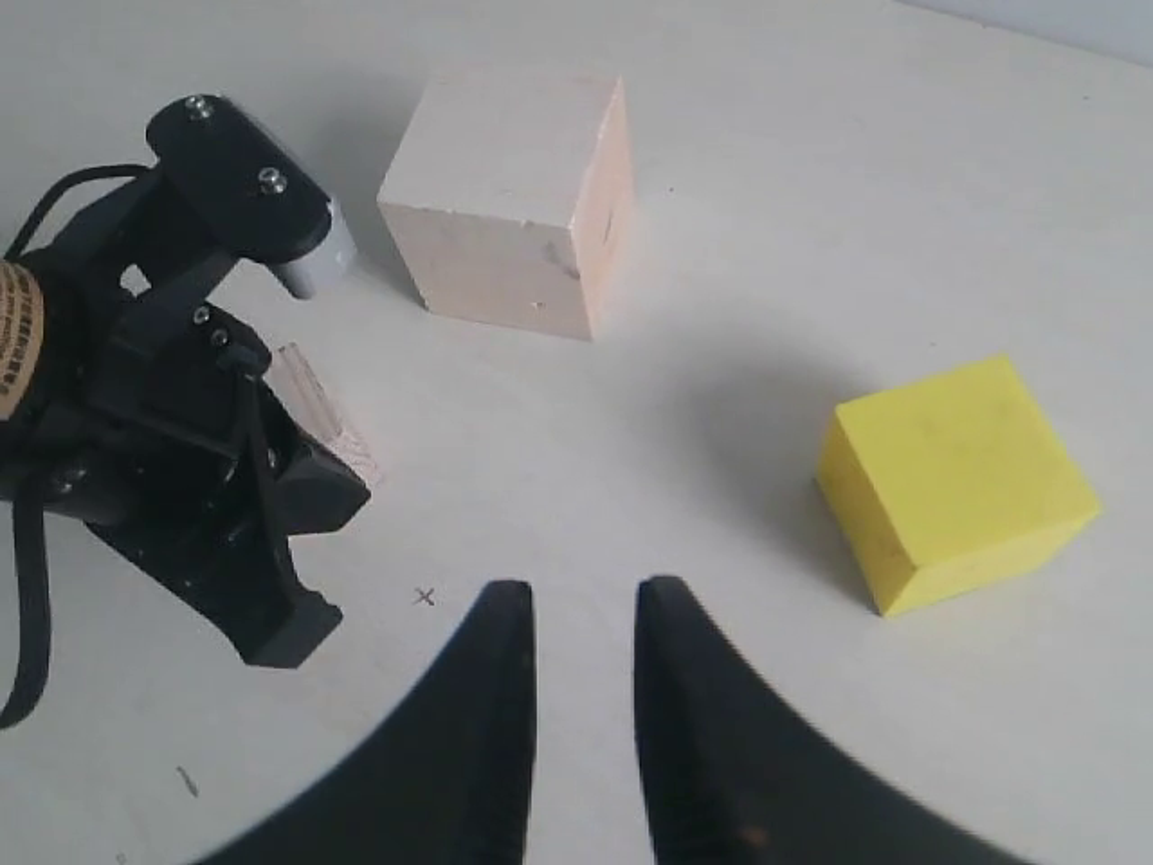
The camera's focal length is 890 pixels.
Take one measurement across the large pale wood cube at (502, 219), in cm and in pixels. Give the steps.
True size ≈ 10.9 cm
Edges: (485, 322), (528, 72)
Apparent size = √((528 - 485)² + (322 - 72)²) = 254 px
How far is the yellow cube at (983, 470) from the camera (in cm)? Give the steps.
True size ≈ 7.8 cm
Edges: (839, 520), (1061, 444)
Apparent size = √((1061 - 839)² + (520 - 444)²) = 235 px
Distance = focal length · true size / apparent size = 890 · 7.8 / 235 = 29.5 cm
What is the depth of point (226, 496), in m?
0.252
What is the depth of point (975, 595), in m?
0.327
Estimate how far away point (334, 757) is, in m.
0.331
